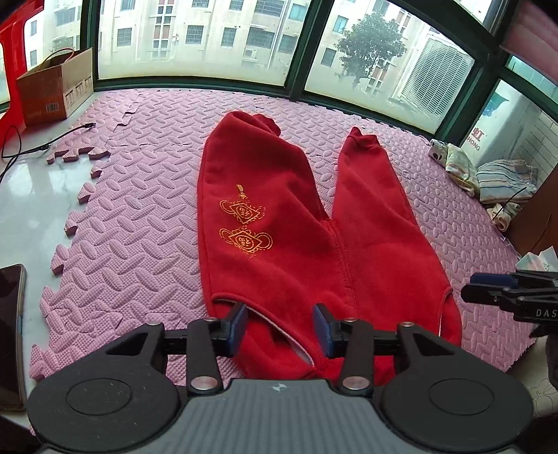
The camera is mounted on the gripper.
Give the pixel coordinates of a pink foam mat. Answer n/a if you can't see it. (146, 224)
